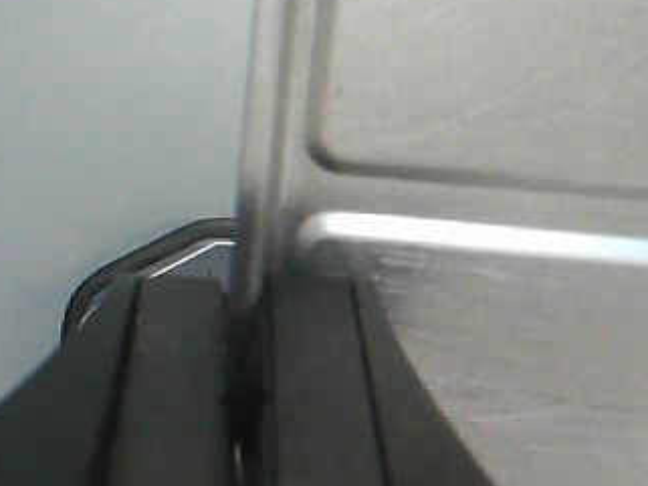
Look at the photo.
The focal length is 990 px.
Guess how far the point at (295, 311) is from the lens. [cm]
11.4 cm or so.

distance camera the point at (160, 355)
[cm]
Depth: 10.6 cm.

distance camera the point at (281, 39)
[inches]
4.9 in or so.

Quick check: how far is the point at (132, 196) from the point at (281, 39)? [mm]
Somewhere around 808 mm.

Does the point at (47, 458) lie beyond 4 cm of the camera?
Yes

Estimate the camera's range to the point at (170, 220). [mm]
Its depth is about 897 mm.

